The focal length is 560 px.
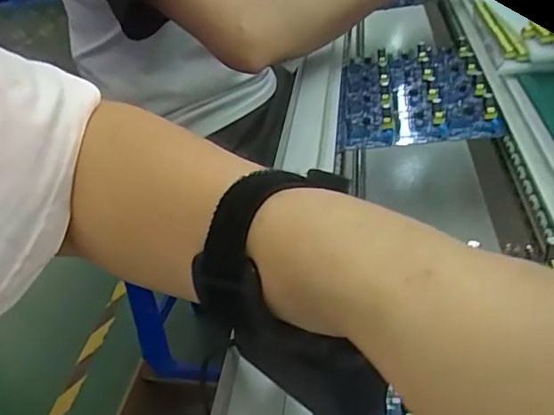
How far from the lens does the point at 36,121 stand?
231mm

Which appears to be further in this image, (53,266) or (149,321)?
(53,266)

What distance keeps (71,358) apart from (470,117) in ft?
4.058

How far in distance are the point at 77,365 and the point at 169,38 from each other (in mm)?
981

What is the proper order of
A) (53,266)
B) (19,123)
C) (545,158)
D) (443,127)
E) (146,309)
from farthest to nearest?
(53,266) > (146,309) > (443,127) > (545,158) > (19,123)

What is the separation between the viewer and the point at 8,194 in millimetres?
230

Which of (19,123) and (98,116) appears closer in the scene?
(19,123)

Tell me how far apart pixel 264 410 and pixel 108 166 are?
0.444 feet

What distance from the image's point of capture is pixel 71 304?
1.382m

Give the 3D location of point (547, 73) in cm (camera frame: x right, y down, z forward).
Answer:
(23.6, -11.7, 49.0)

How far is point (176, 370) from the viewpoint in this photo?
1.073 m

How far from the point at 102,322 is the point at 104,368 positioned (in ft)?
0.383

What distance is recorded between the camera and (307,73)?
619mm

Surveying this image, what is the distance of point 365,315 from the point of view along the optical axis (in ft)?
0.467

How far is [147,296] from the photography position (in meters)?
1.060

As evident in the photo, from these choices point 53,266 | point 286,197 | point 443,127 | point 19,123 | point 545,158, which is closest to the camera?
point 286,197

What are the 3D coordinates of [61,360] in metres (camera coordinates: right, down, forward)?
(-0.538, 0.382, 1.404)

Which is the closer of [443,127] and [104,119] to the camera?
[104,119]

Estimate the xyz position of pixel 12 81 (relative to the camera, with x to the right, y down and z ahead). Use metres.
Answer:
(-0.109, -0.052, 0.232)

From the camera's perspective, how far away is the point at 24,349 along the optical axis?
139.8 centimetres

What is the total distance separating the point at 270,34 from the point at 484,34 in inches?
8.66

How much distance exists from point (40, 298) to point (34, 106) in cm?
127.8

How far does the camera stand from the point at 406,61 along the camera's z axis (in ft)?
1.958
